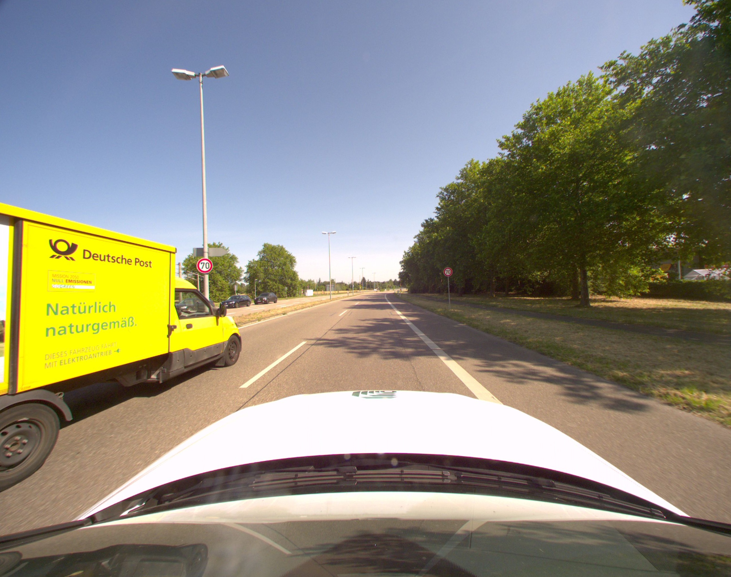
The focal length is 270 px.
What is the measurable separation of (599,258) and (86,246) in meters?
22.5

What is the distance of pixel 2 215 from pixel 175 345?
2407 mm

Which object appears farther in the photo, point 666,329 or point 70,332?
point 666,329

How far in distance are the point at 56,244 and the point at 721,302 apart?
122ft

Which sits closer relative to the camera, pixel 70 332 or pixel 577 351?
pixel 70 332

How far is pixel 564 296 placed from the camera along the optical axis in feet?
113

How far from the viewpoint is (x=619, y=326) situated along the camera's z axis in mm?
10605

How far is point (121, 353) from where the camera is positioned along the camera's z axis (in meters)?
3.12

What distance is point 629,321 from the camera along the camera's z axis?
11.2m

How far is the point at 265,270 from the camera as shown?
79282 millimetres

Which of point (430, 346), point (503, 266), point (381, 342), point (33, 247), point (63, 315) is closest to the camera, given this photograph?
point (33, 247)

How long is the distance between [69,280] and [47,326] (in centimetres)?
44

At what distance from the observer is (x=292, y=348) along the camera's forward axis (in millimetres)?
7373

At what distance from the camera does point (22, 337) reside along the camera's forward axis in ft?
7.35

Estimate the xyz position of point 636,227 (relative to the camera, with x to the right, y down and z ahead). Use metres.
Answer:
(15.77, -3.47, 16.26)

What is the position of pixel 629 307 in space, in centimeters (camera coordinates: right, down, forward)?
(1882, 148, 1986)

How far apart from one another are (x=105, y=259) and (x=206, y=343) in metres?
2.22

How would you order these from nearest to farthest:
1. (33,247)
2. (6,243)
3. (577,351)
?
(6,243), (33,247), (577,351)

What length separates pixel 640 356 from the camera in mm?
5462

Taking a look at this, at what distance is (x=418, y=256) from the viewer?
51.8 m

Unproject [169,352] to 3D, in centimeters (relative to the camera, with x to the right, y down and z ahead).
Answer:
(-287, 93, 391)

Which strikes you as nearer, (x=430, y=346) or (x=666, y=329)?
(x=430, y=346)

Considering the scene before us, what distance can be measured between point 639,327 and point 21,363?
594 inches
